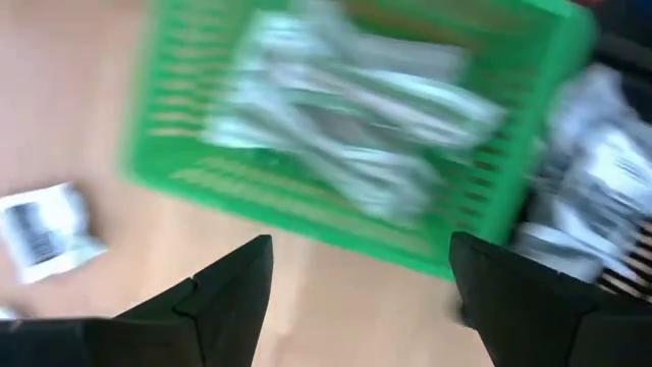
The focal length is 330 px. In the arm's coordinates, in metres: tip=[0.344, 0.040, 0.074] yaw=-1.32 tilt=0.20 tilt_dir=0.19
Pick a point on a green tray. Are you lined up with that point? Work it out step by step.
Green tray: at (306, 226)
Spot straight below the gripper: (351, 220)
Gap right in the picture ≈ -0.018 m
Gap up in the picture ≈ 0.001 m
Picture right, in the arm's axes = (cos(yaw), sin(yaw)) = (cos(-1.32), sin(-1.32)) = (0.248, -0.969)
Picture up, in the arm's axes = (-sin(yaw), cos(yaw)) = (0.969, 0.248)
Move = gap right × picture right + gap up × picture up = -0.018 × (0.248, -0.969) + 0.001 × (0.969, 0.248) = (-0.003, 0.018) m
Goal = tip + move = (0.344, 0.040) + (-0.003, 0.018) = (0.341, 0.058) m
Distance to move = √((-0.003)² + 0.018²) = 0.018 m
Lined up (within 0.02 m)? 0.018 < 0.02, so yes
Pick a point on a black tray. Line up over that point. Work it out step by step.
Black tray: at (597, 194)
Spot straight below the gripper: (351, 220)
Gap right in the picture ≈ 0.116 m
Gap up in the picture ≈ 0.009 m
Picture right, in the arm's axes = (cos(yaw), sin(yaw)) = (cos(-1.32), sin(-1.32)) = (0.248, -0.969)
Picture up, in the arm's axes = (-sin(yaw), cos(yaw)) = (0.969, 0.248)
Move = gap right × picture right + gap up × picture up = 0.116 × (0.248, -0.969) + 0.009 × (0.969, 0.248) = (0.037, -0.110) m
Goal = tip + move = (0.344, 0.040) + (0.037, -0.110) = (0.381, -0.070) m
Distance to move = √(0.037² + (-0.110)²) = 0.116 m
Lined up already (within 0.02 m)? 0.116 ≥ 0.02, so no
